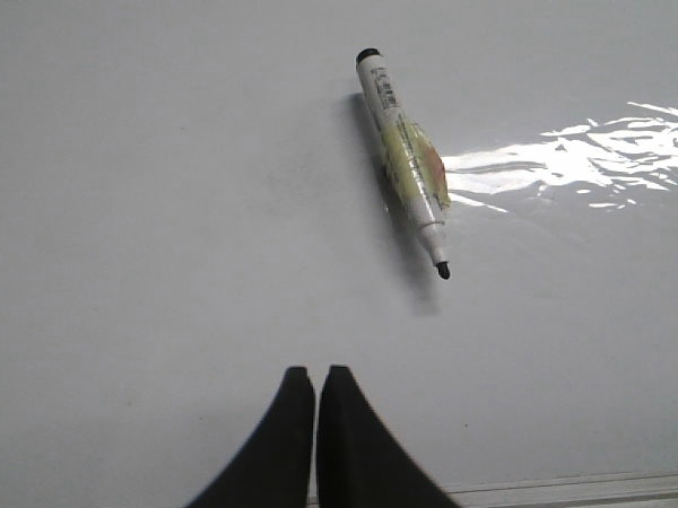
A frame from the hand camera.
Say the depth of the whiteboard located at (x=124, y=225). No need to be exact.
around 30 centimetres

For the fingertips to meet the white marker, what sideways, vertical and forward/back shift is required? No need to be exact.
right 5 centimetres, up 2 centimetres and forward 17 centimetres

Q: how far are the fingertips from the metal strip? No need to be exact.
around 18 centimetres

How far do I shift left or right to line up with the whiteboard? No need to be exact.
left 10 centimetres

